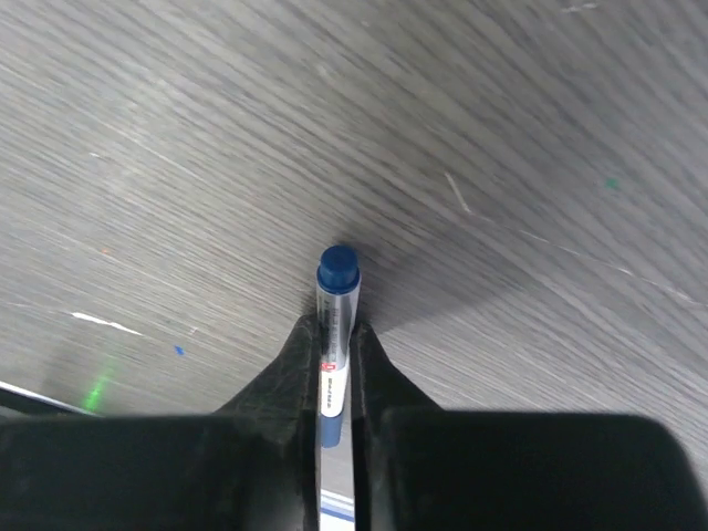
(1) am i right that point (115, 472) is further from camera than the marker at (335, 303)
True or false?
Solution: false
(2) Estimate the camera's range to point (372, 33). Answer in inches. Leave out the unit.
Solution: 2.9
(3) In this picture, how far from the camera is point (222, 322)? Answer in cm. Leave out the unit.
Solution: 16.3
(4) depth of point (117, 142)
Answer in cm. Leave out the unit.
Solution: 10.1
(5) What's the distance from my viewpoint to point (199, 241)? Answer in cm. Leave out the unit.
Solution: 12.6
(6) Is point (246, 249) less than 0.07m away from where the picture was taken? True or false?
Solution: false
